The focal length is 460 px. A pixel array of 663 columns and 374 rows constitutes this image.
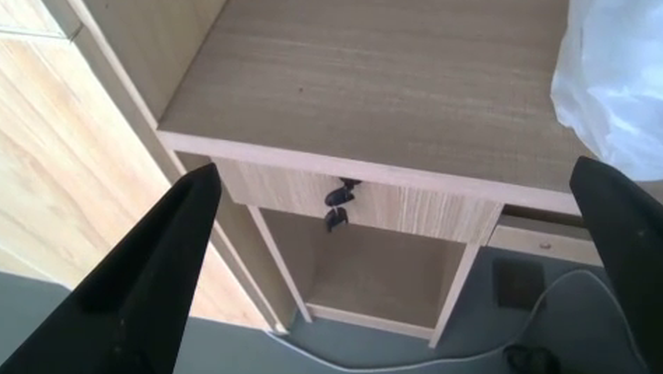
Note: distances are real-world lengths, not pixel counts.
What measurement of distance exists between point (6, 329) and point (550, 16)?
4.306 feet

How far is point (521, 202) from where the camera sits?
1.251 feet

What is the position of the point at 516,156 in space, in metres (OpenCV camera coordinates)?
(0.159, -0.026, 0.381)

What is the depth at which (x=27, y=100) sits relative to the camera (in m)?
0.398

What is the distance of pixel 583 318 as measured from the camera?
0.983 m

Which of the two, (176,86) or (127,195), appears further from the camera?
(127,195)

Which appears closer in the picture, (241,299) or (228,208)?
(228,208)

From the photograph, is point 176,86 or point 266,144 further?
point 176,86

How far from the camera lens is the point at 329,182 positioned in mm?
452

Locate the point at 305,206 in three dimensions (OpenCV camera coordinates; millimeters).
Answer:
(-29, 23, 512)

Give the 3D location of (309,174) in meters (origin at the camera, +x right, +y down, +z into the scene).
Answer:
(-0.021, -0.012, 0.448)

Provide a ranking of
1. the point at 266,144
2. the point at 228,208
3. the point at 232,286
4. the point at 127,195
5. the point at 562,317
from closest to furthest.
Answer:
the point at 266,144, the point at 127,195, the point at 228,208, the point at 232,286, the point at 562,317

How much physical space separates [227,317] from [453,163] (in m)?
0.681

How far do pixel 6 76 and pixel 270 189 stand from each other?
24.9 centimetres

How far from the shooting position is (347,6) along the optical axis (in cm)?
49.8

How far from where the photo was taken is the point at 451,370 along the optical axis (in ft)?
3.134

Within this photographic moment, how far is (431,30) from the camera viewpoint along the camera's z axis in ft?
1.542

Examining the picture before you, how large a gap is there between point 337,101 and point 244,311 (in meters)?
0.555

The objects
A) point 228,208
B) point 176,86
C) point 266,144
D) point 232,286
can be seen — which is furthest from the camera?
point 232,286

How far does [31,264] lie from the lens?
2.864 ft

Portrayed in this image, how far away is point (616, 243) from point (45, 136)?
19.14 inches

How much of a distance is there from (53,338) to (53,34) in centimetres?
31.3

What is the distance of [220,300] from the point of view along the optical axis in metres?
0.814
